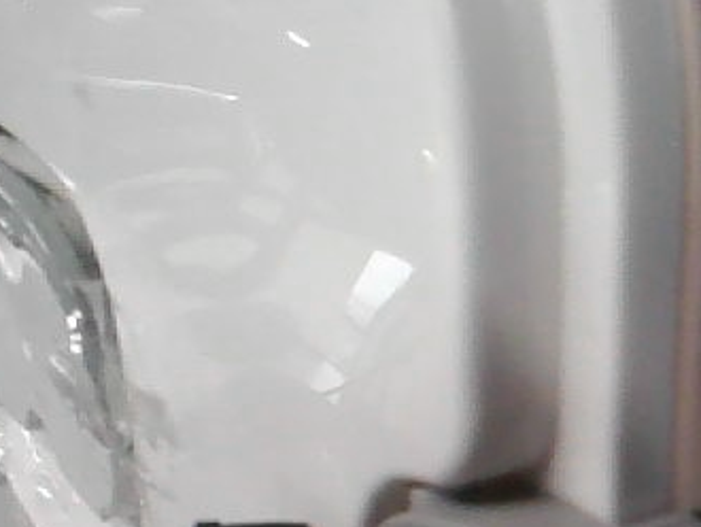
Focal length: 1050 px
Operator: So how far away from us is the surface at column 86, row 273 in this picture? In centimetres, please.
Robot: about 16.7 cm
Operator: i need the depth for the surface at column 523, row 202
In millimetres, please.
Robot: about 89 mm
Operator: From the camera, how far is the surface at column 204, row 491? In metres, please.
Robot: about 0.147 m
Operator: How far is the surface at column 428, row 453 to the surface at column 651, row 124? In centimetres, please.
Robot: about 3.6 cm
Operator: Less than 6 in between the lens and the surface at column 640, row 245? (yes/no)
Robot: yes
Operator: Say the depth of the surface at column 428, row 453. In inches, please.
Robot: about 3.8 in
